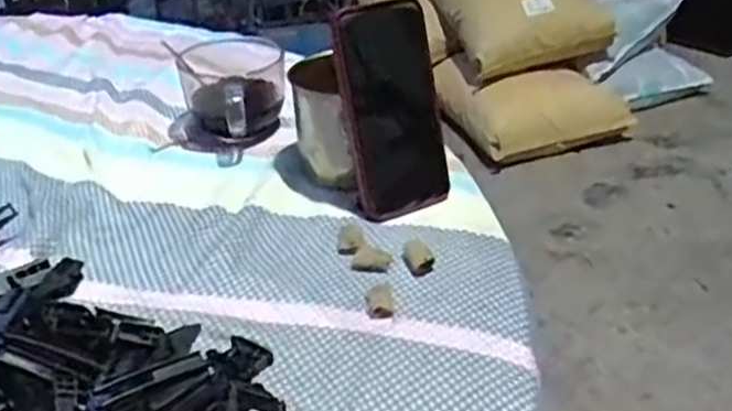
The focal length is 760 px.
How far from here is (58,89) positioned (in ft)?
2.646

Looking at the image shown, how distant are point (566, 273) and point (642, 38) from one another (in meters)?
1.241

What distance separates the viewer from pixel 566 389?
156.6 cm

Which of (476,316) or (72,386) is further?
(476,316)

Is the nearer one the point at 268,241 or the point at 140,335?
the point at 140,335

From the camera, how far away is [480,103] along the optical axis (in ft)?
7.886

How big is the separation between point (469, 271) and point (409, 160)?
110 mm

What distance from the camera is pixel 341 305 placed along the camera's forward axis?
1.629ft

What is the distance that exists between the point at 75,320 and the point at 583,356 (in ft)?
4.361

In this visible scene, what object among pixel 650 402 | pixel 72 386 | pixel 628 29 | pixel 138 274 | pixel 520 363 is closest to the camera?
pixel 72 386

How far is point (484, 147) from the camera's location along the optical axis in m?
2.349

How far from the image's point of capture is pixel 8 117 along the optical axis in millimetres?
750

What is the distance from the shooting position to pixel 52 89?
811 mm

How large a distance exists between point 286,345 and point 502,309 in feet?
0.464

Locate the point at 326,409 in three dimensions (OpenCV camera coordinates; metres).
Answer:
(-0.022, 0.114, 0.428)

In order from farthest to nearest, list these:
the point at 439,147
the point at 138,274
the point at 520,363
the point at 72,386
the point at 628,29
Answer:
the point at 628,29 → the point at 439,147 → the point at 138,274 → the point at 520,363 → the point at 72,386

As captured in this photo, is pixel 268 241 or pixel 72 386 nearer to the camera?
pixel 72 386

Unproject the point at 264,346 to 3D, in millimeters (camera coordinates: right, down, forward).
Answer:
(-63, 87, 468)

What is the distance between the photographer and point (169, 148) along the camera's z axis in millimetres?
687

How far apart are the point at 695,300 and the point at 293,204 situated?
56.08 inches

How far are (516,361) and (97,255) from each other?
0.303 metres

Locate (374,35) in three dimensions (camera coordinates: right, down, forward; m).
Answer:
(0.006, -0.125, 0.554)

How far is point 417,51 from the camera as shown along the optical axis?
22.54 inches
